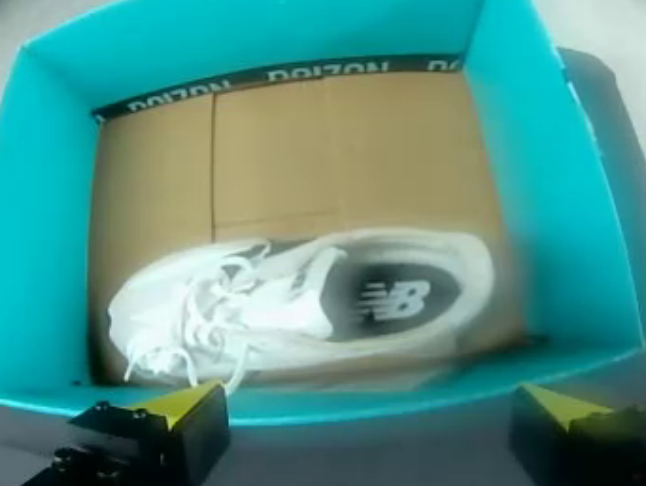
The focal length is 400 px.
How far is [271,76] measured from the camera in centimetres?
35.9

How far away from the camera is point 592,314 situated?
0.192 metres

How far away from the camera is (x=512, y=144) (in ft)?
0.915

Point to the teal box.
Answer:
(29,260)

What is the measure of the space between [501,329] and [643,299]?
165 mm

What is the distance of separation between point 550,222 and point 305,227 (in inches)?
7.62

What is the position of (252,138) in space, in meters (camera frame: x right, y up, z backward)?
(-0.067, 0.095, -0.358)

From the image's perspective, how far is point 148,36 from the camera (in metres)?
0.280

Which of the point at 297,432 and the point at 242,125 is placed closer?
the point at 297,432

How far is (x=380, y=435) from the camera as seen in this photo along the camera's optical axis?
0.294m

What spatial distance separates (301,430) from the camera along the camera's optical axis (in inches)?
11.85

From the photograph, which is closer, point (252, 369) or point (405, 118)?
point (252, 369)

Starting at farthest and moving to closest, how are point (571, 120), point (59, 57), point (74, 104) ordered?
1. point (74, 104)
2. point (59, 57)
3. point (571, 120)

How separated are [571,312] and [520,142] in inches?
5.17

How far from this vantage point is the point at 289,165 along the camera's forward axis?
34.9cm

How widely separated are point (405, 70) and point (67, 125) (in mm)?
336

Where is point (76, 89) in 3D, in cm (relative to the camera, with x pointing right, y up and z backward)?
(-25.0, 14.9, -32.2)

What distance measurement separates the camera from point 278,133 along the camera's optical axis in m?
0.357
